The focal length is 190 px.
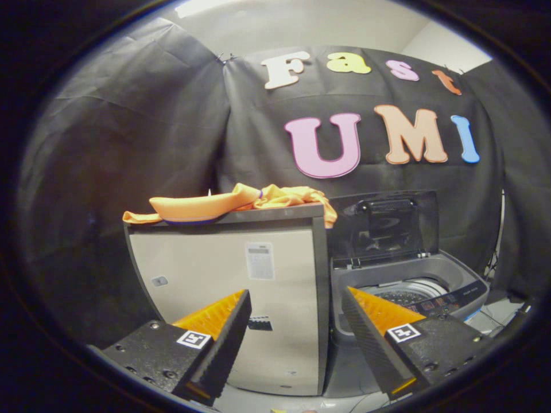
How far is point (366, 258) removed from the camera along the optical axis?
0.531m

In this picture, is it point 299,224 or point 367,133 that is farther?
point 367,133

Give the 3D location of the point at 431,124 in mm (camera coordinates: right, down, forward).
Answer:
(799, -522, 643)

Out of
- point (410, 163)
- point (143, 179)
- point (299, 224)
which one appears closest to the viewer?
point (299, 224)

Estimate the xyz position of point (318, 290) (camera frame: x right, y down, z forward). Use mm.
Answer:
(58, 138, 239)

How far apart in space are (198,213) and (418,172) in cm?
93.0

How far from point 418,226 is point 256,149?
80.6 cm

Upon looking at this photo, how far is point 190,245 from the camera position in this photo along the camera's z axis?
0.281 meters

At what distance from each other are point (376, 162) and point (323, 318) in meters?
0.780

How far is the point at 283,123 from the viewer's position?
2.819 ft

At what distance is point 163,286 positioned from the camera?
30.6 cm

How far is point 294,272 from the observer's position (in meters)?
0.247

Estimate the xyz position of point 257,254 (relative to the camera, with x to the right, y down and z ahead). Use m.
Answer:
(-0.027, 0.077, 0.256)

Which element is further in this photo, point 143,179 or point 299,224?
point 143,179

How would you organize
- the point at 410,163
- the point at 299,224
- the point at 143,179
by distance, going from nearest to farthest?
1. the point at 299,224
2. the point at 143,179
3. the point at 410,163

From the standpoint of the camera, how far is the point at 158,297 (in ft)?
1.037

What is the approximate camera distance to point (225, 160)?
0.957m

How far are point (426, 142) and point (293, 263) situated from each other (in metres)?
0.958

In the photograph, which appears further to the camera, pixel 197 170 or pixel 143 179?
pixel 197 170

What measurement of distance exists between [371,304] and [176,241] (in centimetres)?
30.1

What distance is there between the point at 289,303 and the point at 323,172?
0.699 meters

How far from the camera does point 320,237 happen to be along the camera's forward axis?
0.771 ft

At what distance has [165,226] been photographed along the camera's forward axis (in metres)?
0.293
